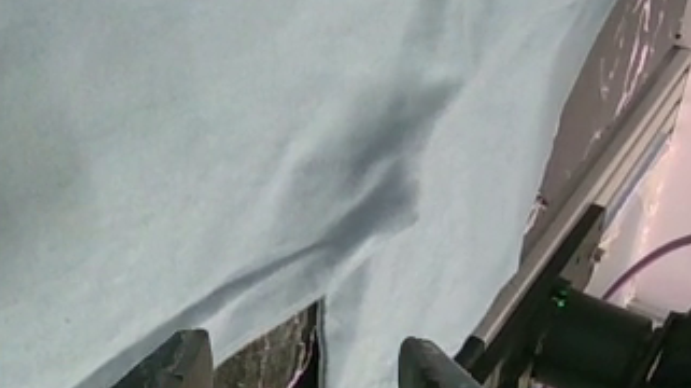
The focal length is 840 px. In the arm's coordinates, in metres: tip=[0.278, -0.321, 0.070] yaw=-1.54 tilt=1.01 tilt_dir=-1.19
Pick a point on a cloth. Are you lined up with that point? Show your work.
Cloth: pixel (61, 44)
Where the gripper would land, going straight down: (76, 254)
Error right in the image ≈ 0.002 m
Error up in the image ≈ 0.045 m
Image right, in the arm's axes = (cos(yaw), sin(yaw)) = (cos(-1.54), sin(-1.54)) = (0.031, -1.000)
Image up, in the arm's axes = (-sin(yaw), cos(yaw)) = (1.000, 0.031)
Move = error right · image right + error up · image up = 0.002 · (0.031, -1.000) + 0.045 · (1.000, 0.031) = (0.045, -0.001) m
New position = tip + move = (0.278, -0.321) + (0.045, -0.001) = (0.323, -0.322) m
Length of the move = √(0.045² + (-0.001)²) = 0.045 m
Lined up (within 0.02 m)? 0.045 ≥ 0.02, so no
